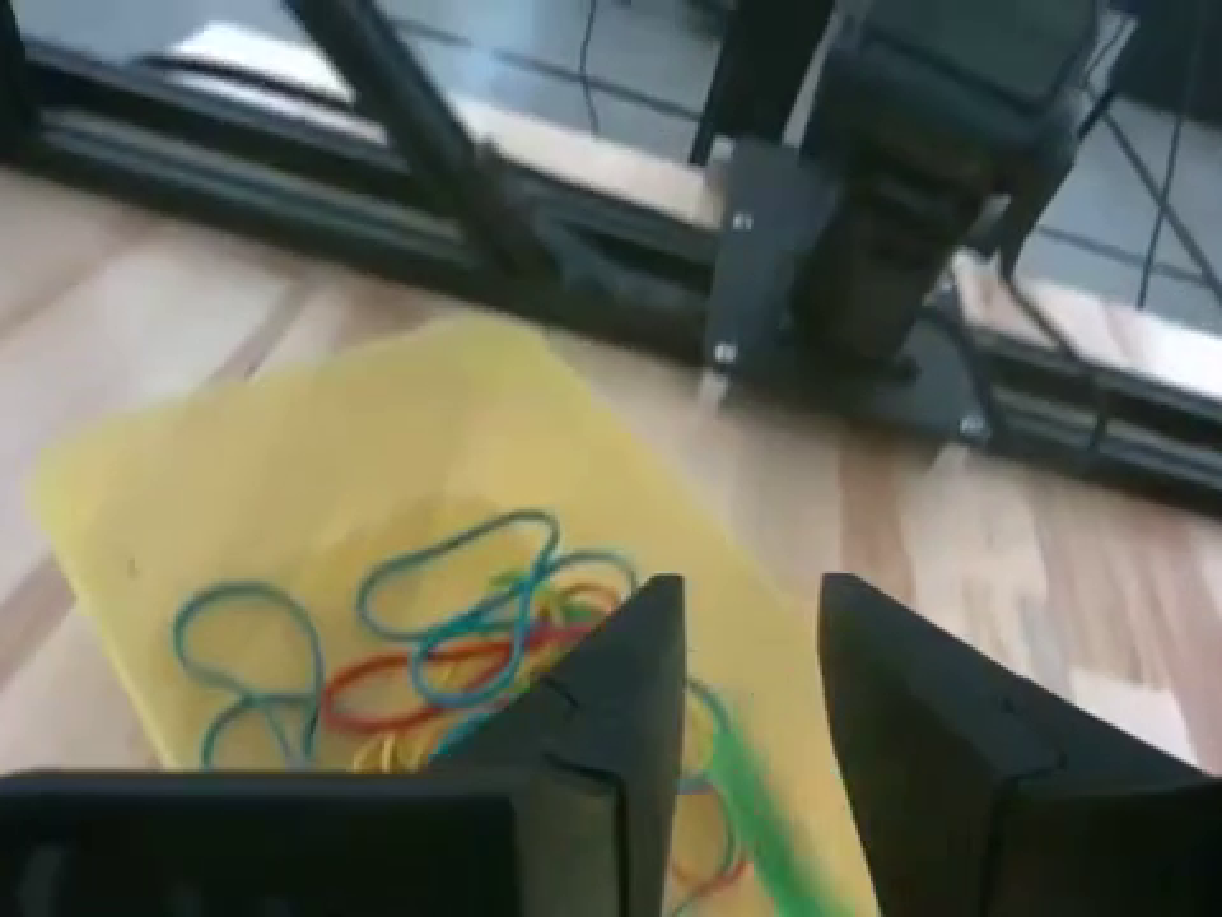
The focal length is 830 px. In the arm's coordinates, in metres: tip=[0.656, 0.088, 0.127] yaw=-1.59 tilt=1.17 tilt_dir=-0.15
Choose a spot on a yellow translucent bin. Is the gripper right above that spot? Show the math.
Yellow translucent bin: at (240, 485)
Going straight down, the gripper lands: below the image
Gap right in the image ≈ -0.100 m
Gap up in the image ≈ 0.082 m
Image right, in the arm's axes = (cos(yaw), sin(yaw)) = (cos(-1.59), sin(-1.59)) = (-0.019, -1.000)
Image up, in the arm's axes = (-sin(yaw), cos(yaw)) = (1.000, -0.019)
Move = gap right · image right + gap up · image up = -0.100 · (-0.019, -1.000) + 0.082 · (1.000, -0.019) = (0.084, 0.098) m
New position = tip + move = (0.656, 0.088) + (0.084, 0.098) = (0.740, 0.186) m
Length of the move = √(0.084² + 0.098²) = 0.129 m
Lined up (within 0.02 m)? 0.129 ≥ 0.02, so no
